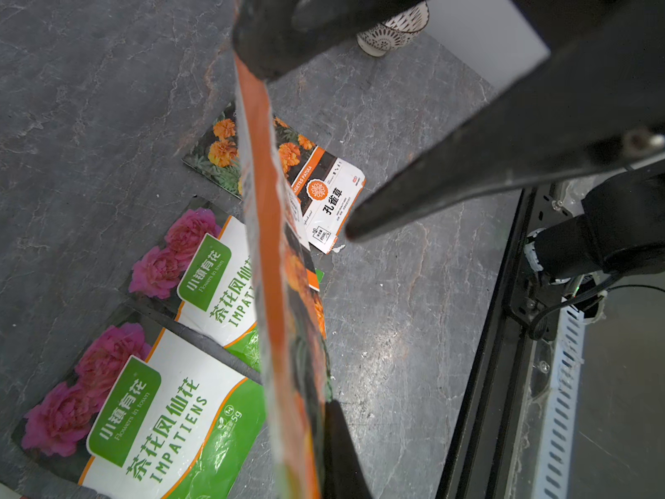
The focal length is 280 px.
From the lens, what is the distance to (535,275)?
0.366 m

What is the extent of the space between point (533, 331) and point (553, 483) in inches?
5.57

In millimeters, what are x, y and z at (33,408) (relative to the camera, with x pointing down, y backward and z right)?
(103, -183, -206)

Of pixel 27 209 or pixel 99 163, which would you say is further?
pixel 99 163

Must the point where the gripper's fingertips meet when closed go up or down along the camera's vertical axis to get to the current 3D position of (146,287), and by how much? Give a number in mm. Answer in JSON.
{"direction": "up", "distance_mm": 22}

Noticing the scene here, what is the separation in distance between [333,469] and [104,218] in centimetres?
27.8

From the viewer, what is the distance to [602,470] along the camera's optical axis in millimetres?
317

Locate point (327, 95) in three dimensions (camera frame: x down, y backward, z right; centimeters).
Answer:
(-18.9, -36.7, -0.7)

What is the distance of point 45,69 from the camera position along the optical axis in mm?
263

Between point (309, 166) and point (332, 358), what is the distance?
19.4 centimetres

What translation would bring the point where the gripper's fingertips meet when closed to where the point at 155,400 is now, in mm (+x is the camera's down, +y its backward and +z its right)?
(57, -112, -132)

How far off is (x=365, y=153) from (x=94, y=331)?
0.321 m

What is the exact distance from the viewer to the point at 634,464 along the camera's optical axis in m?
0.334

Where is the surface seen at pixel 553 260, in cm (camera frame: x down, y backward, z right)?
(1.2, -35.0, 26.8)

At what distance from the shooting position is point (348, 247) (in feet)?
1.007

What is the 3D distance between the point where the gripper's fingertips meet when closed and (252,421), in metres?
0.165

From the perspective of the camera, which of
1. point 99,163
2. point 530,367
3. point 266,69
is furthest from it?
point 530,367

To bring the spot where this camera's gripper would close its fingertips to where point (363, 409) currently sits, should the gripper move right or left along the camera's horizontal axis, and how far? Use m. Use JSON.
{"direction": "right", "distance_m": 0.031}

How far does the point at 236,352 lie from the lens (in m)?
0.238

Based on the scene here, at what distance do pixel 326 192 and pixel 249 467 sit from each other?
0.815 ft

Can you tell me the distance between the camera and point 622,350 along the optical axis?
38.3 centimetres

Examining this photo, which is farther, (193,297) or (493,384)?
(493,384)

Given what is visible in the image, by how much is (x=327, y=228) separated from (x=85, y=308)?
0.220m

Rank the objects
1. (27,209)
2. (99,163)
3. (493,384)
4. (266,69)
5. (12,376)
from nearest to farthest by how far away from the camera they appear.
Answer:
(266,69) < (12,376) < (27,209) < (99,163) < (493,384)

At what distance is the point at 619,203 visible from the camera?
0.911ft

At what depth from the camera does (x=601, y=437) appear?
330mm

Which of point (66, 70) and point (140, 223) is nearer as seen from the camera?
point (140, 223)
